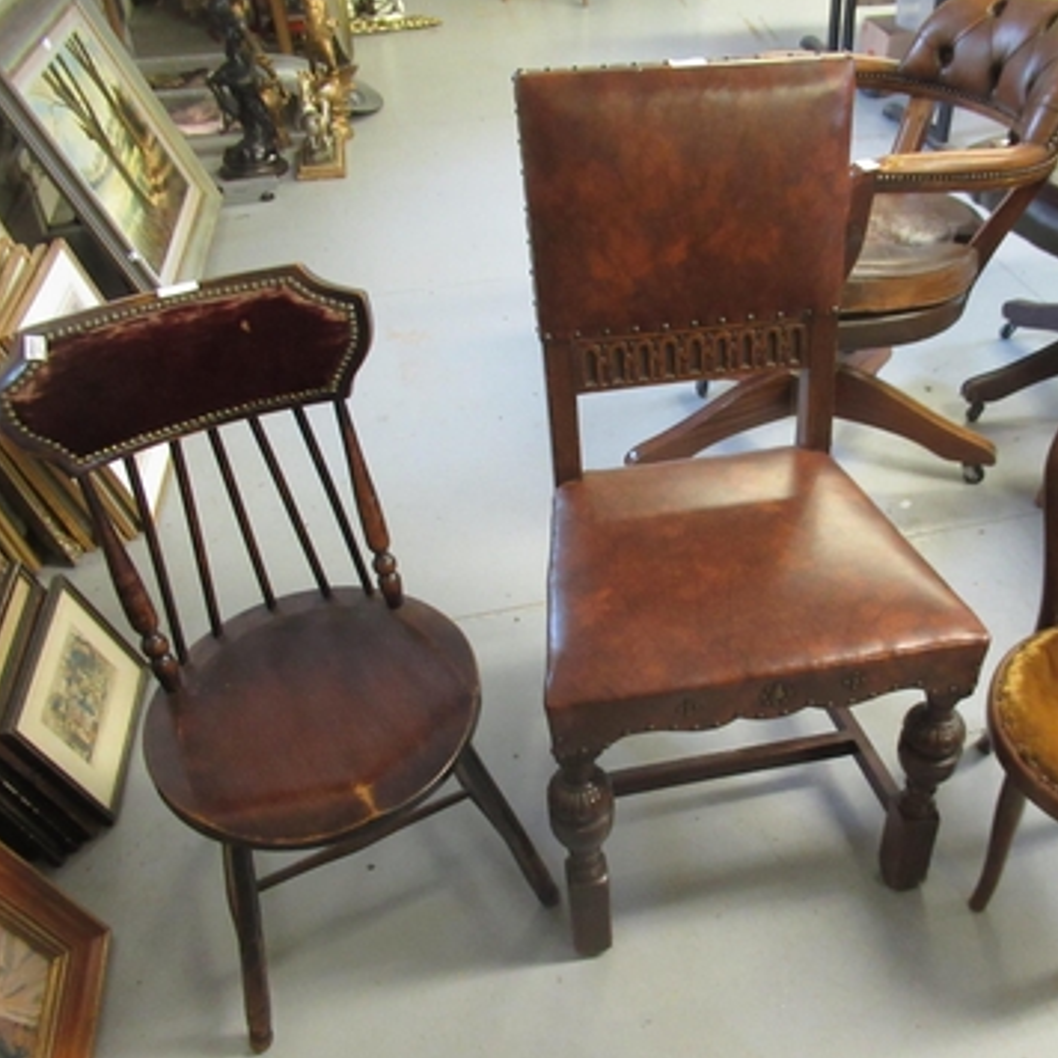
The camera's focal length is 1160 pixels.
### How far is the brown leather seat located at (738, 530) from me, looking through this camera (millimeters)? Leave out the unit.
1277

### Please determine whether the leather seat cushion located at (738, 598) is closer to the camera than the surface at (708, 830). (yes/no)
Yes

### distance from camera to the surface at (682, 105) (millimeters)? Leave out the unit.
1211

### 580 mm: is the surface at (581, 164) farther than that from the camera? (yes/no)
Yes

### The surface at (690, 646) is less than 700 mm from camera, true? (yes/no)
No

